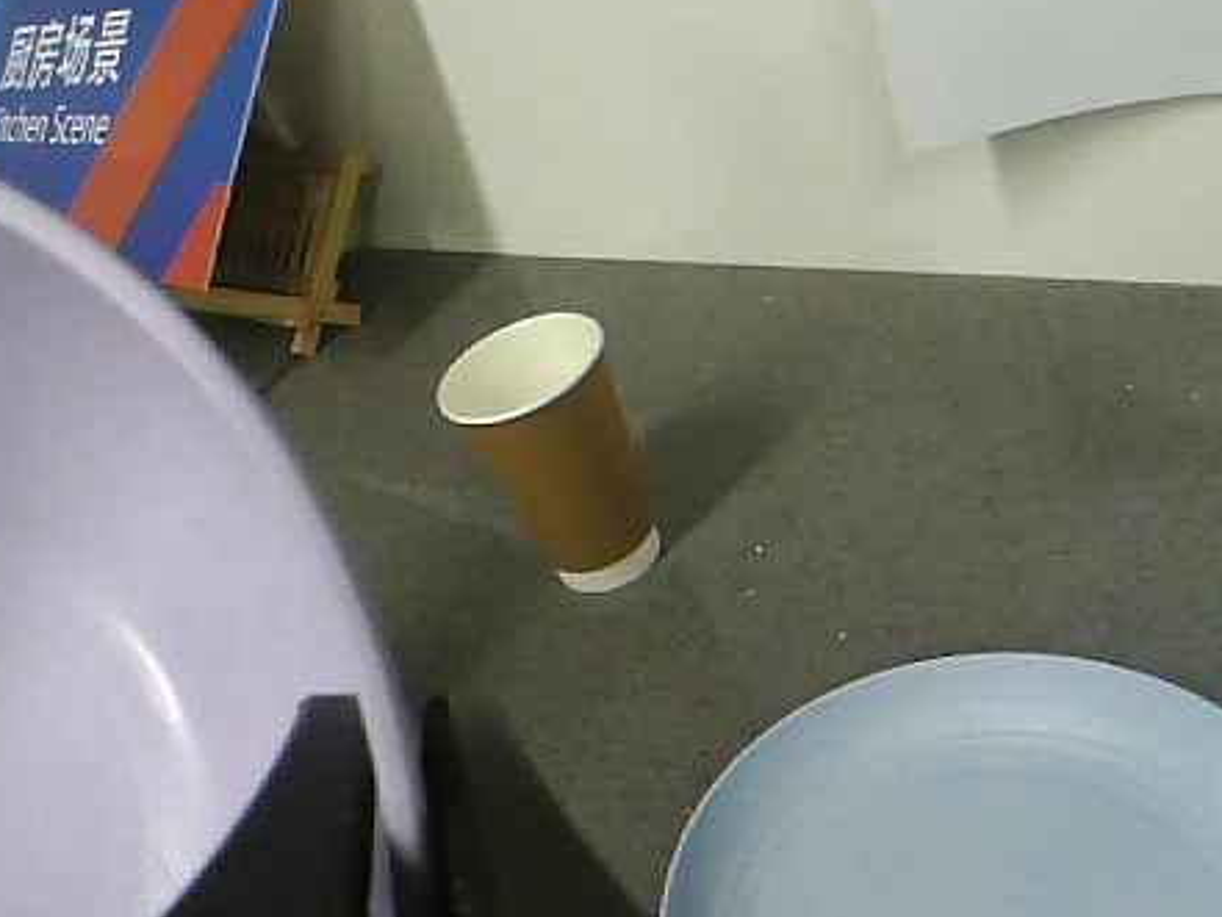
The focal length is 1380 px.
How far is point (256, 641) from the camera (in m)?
0.146
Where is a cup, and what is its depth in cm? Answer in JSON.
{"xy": [550, 350], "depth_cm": 72.6}
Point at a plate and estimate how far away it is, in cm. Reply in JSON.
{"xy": [993, 876], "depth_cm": 48.9}
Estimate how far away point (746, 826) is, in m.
0.537
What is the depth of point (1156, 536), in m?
0.594
